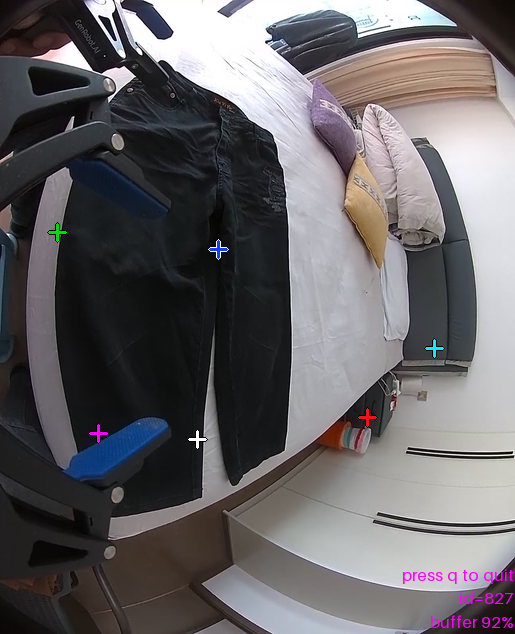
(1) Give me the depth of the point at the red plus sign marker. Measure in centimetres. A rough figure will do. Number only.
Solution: 157
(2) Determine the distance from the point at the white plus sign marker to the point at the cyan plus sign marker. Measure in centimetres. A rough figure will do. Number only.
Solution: 191
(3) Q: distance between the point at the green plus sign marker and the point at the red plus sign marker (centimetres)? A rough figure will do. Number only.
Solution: 201
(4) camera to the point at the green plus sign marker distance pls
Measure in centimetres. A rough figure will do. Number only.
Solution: 21
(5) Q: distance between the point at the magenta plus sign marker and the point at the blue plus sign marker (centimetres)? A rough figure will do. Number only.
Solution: 30
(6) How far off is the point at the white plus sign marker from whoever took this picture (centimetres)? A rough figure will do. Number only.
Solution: 32
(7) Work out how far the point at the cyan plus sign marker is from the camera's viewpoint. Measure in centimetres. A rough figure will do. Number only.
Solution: 142
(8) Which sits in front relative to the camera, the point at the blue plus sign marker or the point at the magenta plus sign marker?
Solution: point at the magenta plus sign marker
